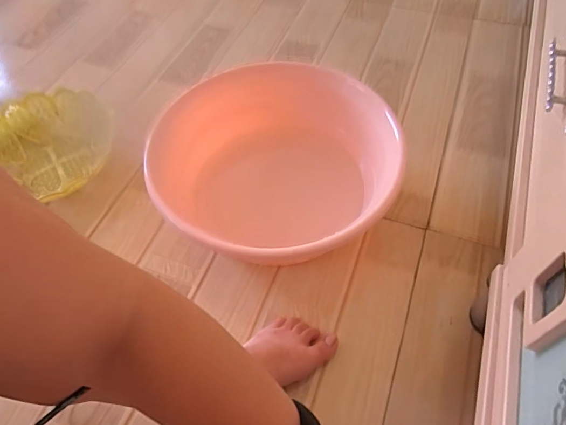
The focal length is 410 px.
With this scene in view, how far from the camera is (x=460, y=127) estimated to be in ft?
2.429

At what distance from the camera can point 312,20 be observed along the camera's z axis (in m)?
0.938

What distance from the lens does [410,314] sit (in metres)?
0.563

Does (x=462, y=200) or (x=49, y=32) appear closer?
(x=462, y=200)

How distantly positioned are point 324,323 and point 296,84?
1.228 feet

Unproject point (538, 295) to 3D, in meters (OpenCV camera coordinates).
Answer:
(0.234, 0.076, 0.380)

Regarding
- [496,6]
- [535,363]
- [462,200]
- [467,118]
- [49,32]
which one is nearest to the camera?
[535,363]

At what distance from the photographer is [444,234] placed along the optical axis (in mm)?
626

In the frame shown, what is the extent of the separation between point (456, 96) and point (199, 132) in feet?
1.587

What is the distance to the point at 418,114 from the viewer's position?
30.35 inches

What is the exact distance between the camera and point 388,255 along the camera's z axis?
607 mm

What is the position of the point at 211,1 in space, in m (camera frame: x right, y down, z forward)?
(-0.185, -0.541, 1.064)

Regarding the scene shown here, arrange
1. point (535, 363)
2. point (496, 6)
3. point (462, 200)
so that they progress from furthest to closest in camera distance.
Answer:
point (496, 6) > point (462, 200) > point (535, 363)

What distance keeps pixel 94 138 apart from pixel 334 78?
0.512 metres

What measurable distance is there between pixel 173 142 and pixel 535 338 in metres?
0.583

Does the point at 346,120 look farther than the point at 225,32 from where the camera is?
No

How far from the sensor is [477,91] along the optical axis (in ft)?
2.581

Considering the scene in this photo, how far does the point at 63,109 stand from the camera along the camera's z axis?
820 mm

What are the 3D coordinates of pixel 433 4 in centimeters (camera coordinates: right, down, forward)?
(33.5, -46.4, 92.4)

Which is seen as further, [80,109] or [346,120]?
[80,109]

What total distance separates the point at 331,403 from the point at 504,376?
0.649 ft

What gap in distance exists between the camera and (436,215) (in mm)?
644

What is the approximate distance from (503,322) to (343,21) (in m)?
0.751
